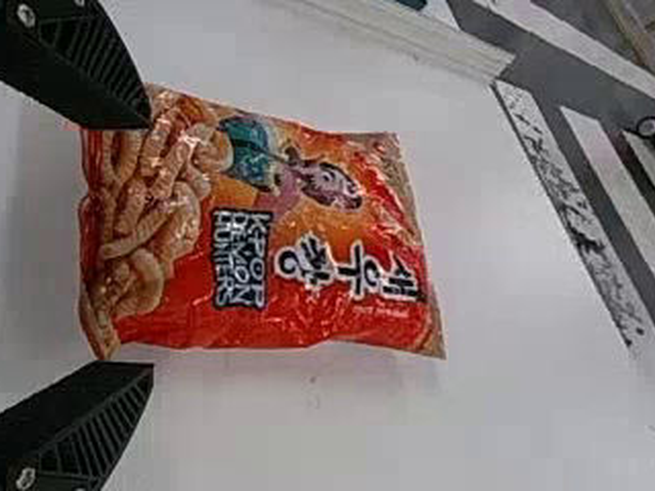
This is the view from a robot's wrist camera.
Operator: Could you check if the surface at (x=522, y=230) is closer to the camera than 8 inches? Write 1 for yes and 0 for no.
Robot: 0
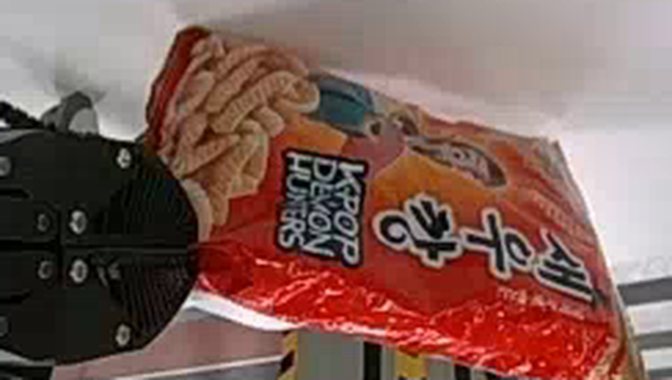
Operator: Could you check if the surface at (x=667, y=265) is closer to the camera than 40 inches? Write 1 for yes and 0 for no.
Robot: 0
